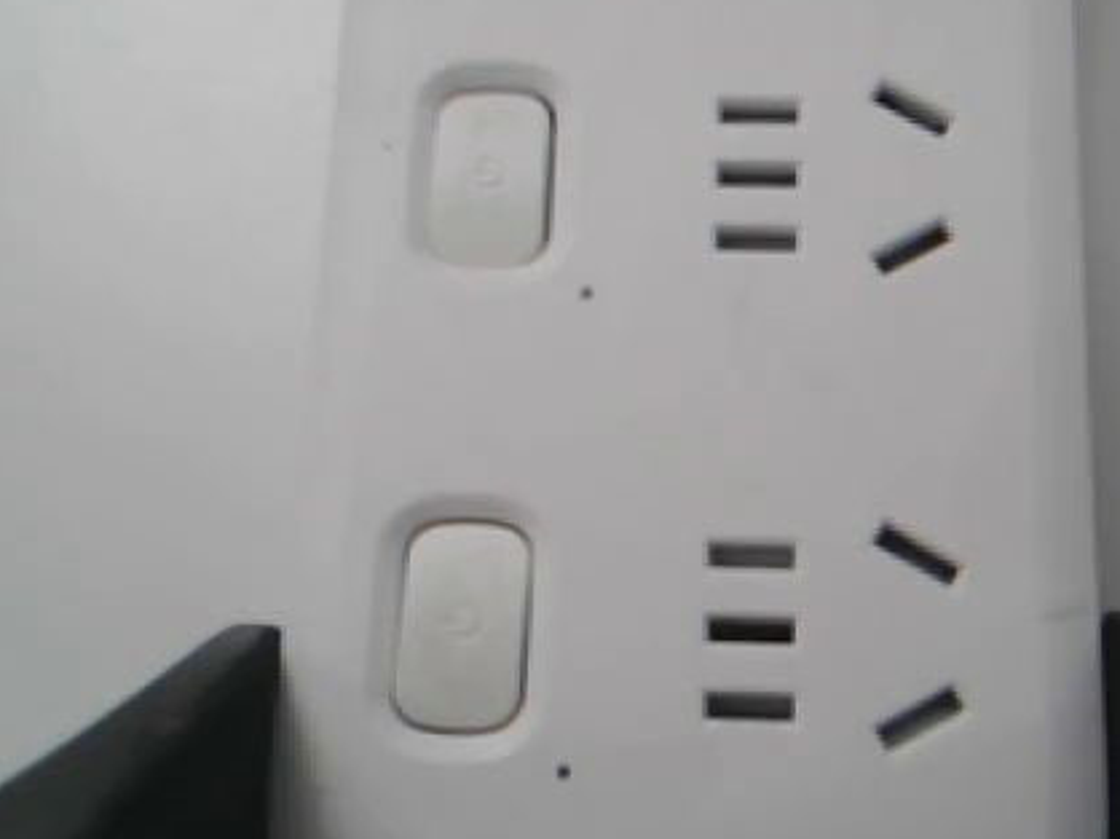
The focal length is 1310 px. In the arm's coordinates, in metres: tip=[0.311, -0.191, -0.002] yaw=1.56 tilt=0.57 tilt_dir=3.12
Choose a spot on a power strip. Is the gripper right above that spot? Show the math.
Power strip: at (689, 733)
Spot straight below the gripper: (689, 760)
Offset right in the image ≈ -0.001 m
Offset up in the image ≈ 0.004 m
Image right, in the arm's axes = (cos(yaw), sin(yaw)) = (cos(1.56), sin(1.56)) = (0.011, 1.000)
Image up, in the arm's axes = (-sin(yaw), cos(yaw)) = (-1.000, 0.011)
Move = offset right × image right + offset up × image up = -0.001 × (0.011, 1.000) + 0.004 × (-1.000, 0.011) = (-0.004, -0.001) m
Goal = tip + move = (0.311, -0.191) + (-0.004, -0.001) = (0.307, -0.192) m
Length of the move = √((-0.004)² + (-0.001)²) = 0.004 m
Lined up (within 0.02 m)? 0.004 < 0.02, so yes
